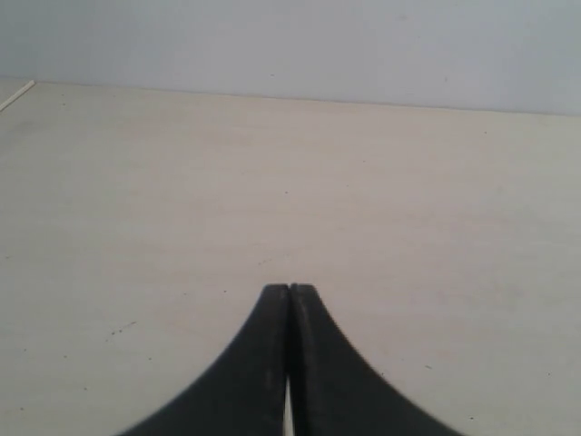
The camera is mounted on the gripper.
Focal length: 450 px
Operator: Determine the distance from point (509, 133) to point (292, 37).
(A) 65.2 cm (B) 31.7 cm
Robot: B
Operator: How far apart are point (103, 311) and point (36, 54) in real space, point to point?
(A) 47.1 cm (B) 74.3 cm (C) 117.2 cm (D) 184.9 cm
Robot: A
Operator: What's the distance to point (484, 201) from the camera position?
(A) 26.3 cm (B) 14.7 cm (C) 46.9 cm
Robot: C
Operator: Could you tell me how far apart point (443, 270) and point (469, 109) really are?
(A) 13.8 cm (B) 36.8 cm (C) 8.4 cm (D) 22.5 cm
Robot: B
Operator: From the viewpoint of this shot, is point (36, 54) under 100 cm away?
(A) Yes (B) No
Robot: A
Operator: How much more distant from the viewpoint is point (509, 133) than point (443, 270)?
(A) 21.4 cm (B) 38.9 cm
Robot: A
